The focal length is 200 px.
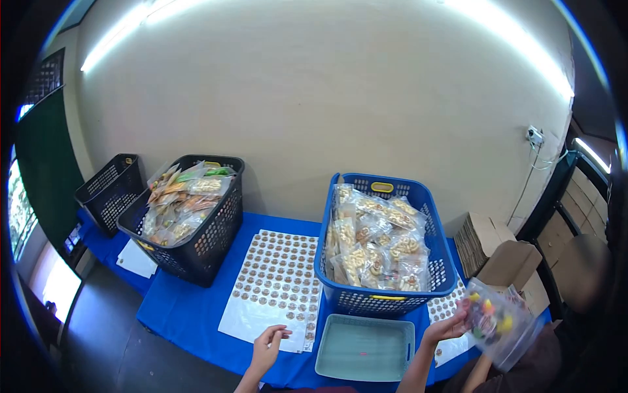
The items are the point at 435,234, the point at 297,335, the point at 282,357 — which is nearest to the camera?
the point at 282,357

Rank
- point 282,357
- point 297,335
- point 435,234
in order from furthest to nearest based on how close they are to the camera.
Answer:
point 435,234, point 297,335, point 282,357

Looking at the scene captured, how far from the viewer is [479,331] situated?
0.179 meters

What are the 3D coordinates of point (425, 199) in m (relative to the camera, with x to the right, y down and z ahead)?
(0.481, 0.000, 0.807)

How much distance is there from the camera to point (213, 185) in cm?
75.0

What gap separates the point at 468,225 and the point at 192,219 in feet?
4.375

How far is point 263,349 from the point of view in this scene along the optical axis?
31.9 centimetres

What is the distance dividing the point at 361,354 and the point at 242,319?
44.8 cm

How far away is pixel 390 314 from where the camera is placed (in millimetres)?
589

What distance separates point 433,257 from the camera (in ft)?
2.062

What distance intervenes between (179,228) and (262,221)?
51.1cm

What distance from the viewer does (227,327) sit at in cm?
56.8

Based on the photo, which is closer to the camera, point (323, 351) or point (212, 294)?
point (323, 351)

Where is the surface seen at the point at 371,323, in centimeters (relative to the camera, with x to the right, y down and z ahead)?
(19.2, 44.4, 60.0)

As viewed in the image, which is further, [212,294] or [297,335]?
[212,294]

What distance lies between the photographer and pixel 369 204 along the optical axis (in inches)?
31.24

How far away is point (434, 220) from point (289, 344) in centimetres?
71.4

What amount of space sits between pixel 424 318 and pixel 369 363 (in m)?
0.290

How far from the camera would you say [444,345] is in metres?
0.518

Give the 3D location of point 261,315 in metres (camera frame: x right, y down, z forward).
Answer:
(-0.213, 0.438, 0.646)

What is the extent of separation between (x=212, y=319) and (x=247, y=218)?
63.3cm

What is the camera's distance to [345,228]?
0.675 m
